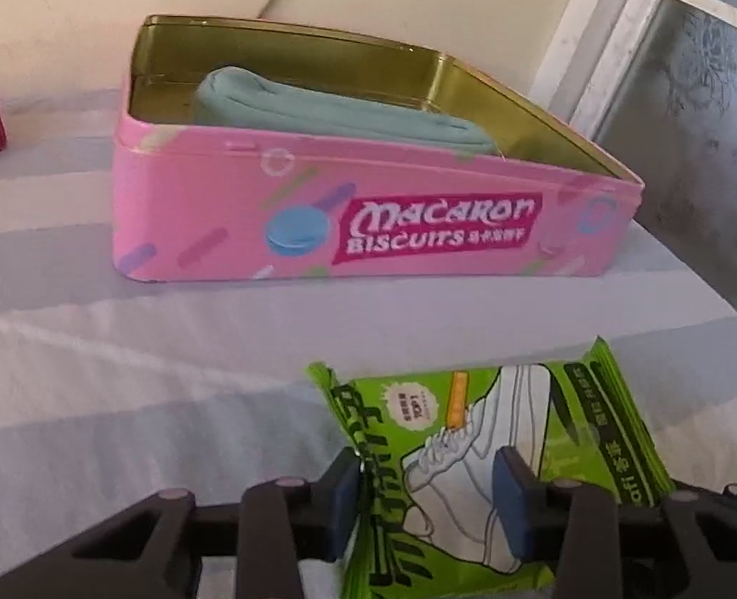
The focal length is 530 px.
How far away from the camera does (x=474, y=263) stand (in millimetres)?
285

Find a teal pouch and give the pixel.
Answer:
(334, 101)

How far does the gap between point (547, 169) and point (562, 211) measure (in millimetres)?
35

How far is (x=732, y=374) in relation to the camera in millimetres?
295

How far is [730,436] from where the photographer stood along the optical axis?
245mm

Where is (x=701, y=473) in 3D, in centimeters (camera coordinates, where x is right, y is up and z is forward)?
(16.3, -8.5, 21.6)

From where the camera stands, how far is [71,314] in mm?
196

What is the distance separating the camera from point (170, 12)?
40.5cm

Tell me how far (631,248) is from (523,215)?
0.179 meters

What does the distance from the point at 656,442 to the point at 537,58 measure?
0.549 m

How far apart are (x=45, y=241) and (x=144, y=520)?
19.5cm

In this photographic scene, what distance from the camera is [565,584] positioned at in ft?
0.206

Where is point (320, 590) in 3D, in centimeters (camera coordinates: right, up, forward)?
(-1.6, -8.2, 13.5)

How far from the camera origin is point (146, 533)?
0.280ft

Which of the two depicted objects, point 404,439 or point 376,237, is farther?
point 376,237

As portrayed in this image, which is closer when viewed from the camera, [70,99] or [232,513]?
[232,513]

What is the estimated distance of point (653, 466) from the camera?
156mm

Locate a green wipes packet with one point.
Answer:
(490, 450)
